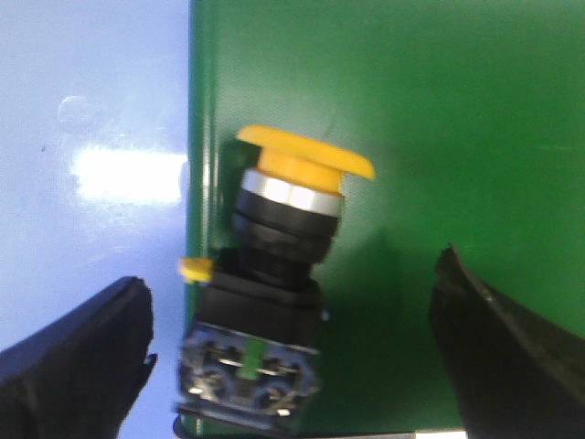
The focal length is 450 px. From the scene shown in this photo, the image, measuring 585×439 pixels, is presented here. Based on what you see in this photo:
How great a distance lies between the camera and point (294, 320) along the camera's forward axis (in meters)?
0.116

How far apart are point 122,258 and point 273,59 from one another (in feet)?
0.380

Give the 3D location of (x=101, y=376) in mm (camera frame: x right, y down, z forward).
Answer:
(-38, 35, 90)

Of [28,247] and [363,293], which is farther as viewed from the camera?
[28,247]

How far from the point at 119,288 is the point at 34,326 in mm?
127

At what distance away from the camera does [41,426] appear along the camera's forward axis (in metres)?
0.071

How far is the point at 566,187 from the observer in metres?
0.162

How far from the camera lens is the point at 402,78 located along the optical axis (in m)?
0.151

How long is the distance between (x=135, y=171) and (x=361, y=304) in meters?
0.116

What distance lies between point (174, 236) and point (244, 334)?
102 mm

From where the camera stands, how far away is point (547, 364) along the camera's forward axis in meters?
0.075

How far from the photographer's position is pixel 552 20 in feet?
0.518

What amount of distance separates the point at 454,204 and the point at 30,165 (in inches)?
6.93

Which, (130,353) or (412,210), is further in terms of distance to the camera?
(412,210)

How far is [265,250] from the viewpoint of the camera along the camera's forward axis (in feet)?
0.387

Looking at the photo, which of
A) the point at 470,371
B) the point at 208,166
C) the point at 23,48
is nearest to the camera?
the point at 470,371

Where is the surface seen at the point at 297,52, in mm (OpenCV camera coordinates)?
(1, -48, 146)

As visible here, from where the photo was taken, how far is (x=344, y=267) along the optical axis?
15.3 cm

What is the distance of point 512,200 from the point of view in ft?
0.524

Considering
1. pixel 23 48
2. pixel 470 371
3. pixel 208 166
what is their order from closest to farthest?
pixel 470 371 < pixel 208 166 < pixel 23 48

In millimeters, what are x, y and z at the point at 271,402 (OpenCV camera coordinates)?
(-6, 52, 114)

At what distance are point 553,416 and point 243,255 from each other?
0.251 feet

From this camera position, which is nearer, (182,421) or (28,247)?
(182,421)
